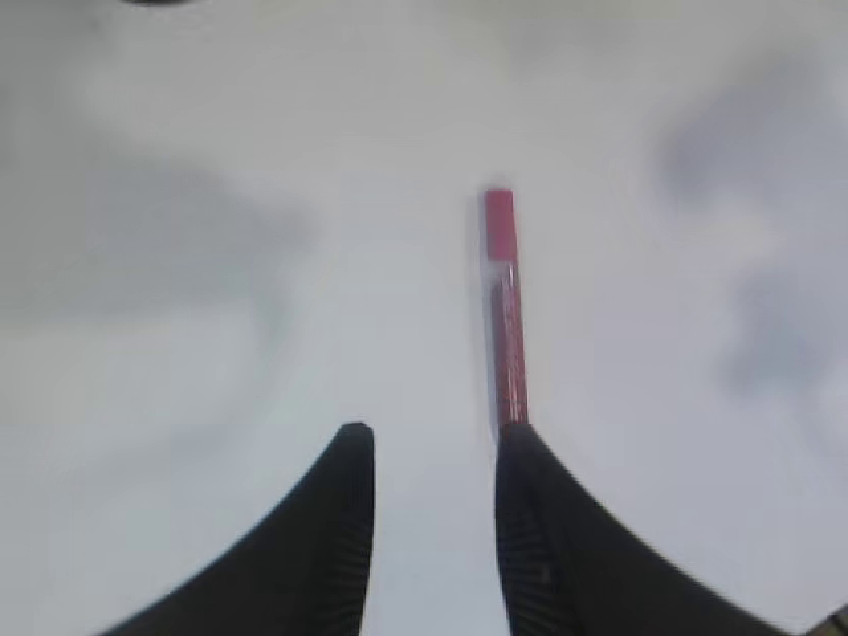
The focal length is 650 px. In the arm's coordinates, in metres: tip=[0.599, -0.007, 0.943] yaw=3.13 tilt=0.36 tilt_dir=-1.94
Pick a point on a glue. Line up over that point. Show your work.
Glue: at (505, 312)
Where the gripper would land: (380, 351)
Gap right in the picture ≈ 0.056 m
Gap up in the picture ≈ 0.019 m
Picture right, in the arm's axes = (cos(yaw), sin(yaw)) = (cos(3.13), sin(3.13)) = (-1.000, 0.012)
Picture up, in the arm's axes = (-sin(yaw), cos(yaw)) = (-0.012, -1.000)
Move = gap right × picture right + gap up × picture up = 0.056 × (-1.000, 0.012) + 0.019 × (-0.012, -1.000) = (-0.056, -0.018) m
New position = tip + move = (0.599, -0.007) + (-0.056, -0.018) = (0.543, -0.025) m
Distance to move = √((-0.056)² + (-0.018)²) = 0.059 m
Lined up before moving (within 0.02 m)? 0.059 ≥ 0.02, so no
